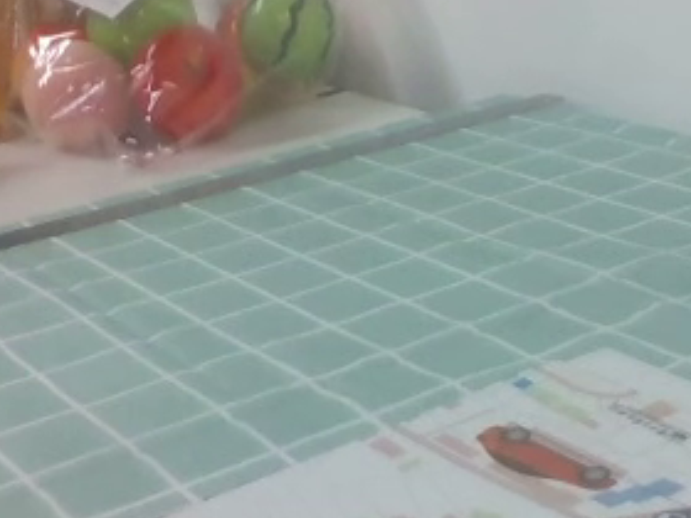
(1) What's the distance from my viewpoint to pixel (364, 186) (mm)?
Solution: 865
(2) Between pixel (346, 151) and pixel (637, 378), which is further from where the shot was taken?
Solution: pixel (346, 151)
(3) Pixel (576, 161): less than 360 millimetres from camera? Yes or no?
Solution: No.
(4) What is the distance between the camera and pixel (287, 307) (mm)?
Solution: 688
(5) Tell me the distance from the camera to pixel (568, 164). Use mm.
Solution: 861
(6) What depth would a depth sensor at the camera report for pixel (625, 94) (mm)?
Solution: 920
(7) Please determine how far apart pixel (568, 164) and pixel (364, 186) are. Use mm.
Solution: 119
